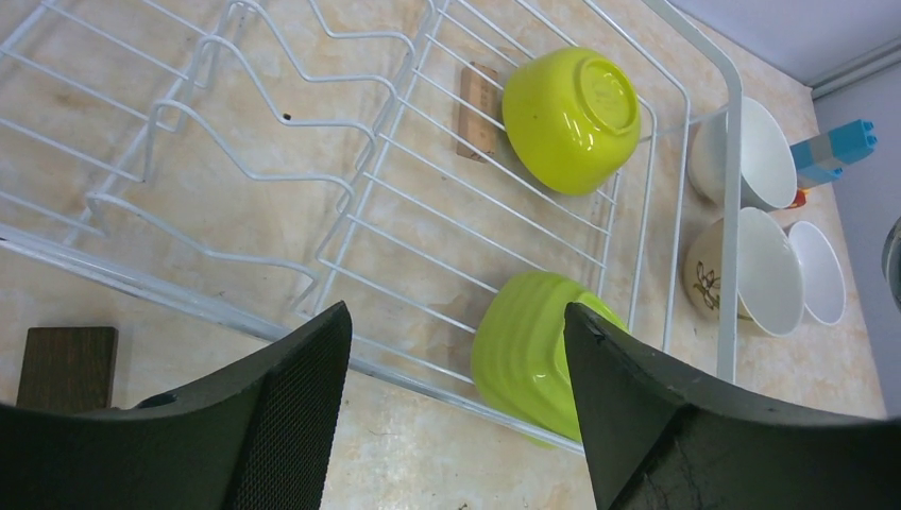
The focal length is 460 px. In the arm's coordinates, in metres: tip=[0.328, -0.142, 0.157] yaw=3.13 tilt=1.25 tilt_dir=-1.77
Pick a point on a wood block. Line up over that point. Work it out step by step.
Wood block: at (70, 353)
Going straight down, the gripper lands at: (336, 356)
Gap right in the image: about -0.119 m
Gap up in the image: about -0.007 m
Image right, in the arm's axes = (cos(yaw), sin(yaw)) = (cos(3.13), sin(3.13)) = (-1.000, 0.012)
Image up, in the arm's axes = (-sin(yaw), cos(yaw)) = (-0.012, -1.000)
Move = gap right * image right + gap up * image up = -0.119 * (-1.000, 0.012) + (-0.007) * (-0.012, -1.000) = (0.119, 0.006) m
Goal = tip + move = (0.328, -0.142) + (0.119, 0.006) = (0.447, -0.136) m
Distance to move = sqrt(0.119^2 + 0.006^2) = 0.119 m
Lined up before moving (within 0.02 m)? 0.119 >= 0.02, so no
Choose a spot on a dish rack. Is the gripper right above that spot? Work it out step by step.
Dish rack: at (239, 117)
Going straight down, the gripper lands at: (336, 356)
Gap right in the image: about -0.072 m
Gap up in the image: about 0.133 m
Image right, in the arm's axes = (cos(yaw), sin(yaw)) = (cos(3.13), sin(3.13)) = (-1.000, 0.012)
Image up, in the arm's axes = (-sin(yaw), cos(yaw)) = (-0.012, -1.000)
Move = gap right * image right + gap up * image up = -0.072 * (-1.000, 0.012) + 0.133 * (-0.012, -1.000) = (0.070, -0.134) m
Goal = tip + move = (0.328, -0.142) + (0.070, -0.134) = (0.398, -0.276) m
Distance to move = sqrt(0.070^2 + (-0.134)^2) = 0.151 m
Lined up (within 0.02 m)? 0.151 >= 0.02, so no
